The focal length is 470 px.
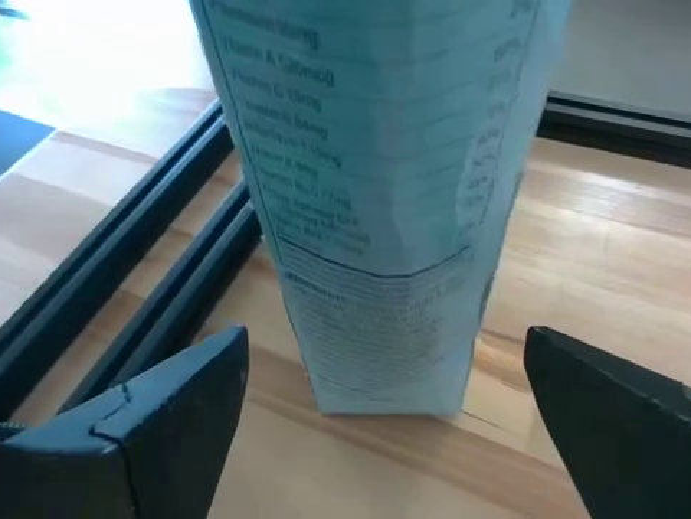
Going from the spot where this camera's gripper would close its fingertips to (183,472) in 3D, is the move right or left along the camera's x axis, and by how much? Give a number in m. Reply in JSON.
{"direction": "left", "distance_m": 0.036}

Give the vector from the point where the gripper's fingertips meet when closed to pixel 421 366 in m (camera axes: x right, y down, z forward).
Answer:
(0.013, 0.014, 0.037)

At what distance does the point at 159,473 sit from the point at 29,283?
0.757 feet

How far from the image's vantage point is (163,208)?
0.265 meters

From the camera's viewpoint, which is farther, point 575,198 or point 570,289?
point 575,198

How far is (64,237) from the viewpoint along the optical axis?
10.46 inches

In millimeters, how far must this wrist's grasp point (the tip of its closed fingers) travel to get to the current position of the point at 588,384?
43

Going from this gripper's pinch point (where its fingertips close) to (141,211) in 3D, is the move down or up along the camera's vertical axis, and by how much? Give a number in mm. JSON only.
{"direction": "up", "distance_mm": 47}

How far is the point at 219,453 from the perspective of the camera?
3.49 inches

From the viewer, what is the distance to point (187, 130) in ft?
1.039

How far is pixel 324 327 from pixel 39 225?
22.5 cm

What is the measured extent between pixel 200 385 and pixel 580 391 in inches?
2.69

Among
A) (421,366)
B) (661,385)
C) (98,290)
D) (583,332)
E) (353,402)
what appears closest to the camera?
(661,385)

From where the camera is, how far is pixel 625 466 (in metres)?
0.074

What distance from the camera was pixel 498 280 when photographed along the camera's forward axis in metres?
0.223

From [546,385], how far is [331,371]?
0.249ft

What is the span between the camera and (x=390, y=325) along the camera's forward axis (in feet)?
0.417

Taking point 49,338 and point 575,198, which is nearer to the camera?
point 49,338

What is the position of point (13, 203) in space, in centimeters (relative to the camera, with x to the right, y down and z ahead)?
(-20.5, -3.4, 28.6)

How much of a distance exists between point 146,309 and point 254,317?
0.049 m

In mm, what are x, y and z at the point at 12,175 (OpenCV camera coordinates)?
(-218, -55, 303)

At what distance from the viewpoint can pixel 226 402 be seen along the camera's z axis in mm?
92

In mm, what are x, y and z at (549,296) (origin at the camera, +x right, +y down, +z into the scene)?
(95, 17, 216)

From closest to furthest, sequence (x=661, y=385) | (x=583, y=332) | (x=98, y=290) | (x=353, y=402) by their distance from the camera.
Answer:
(x=661, y=385), (x=353, y=402), (x=583, y=332), (x=98, y=290)

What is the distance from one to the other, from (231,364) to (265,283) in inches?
5.53

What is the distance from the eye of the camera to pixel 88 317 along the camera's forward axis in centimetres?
23.1

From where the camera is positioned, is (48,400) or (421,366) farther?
(48,400)
